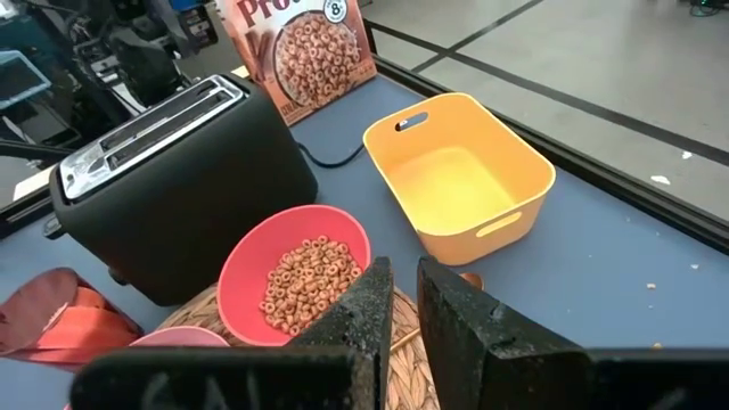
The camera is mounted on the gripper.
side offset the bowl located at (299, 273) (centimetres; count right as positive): -8.3
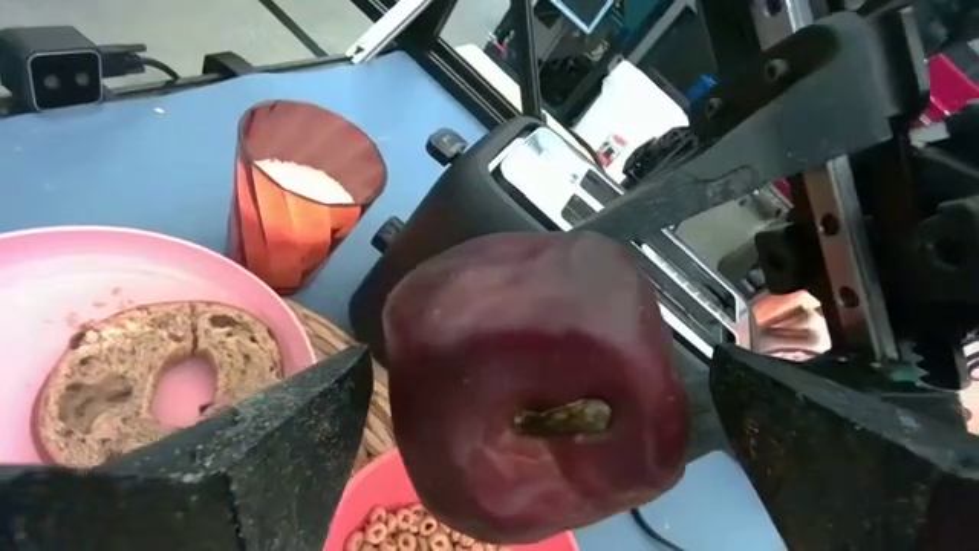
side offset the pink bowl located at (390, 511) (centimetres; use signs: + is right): -6.8
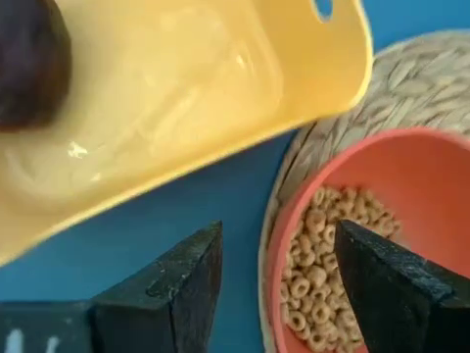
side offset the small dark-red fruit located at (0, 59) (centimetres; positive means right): -11.7
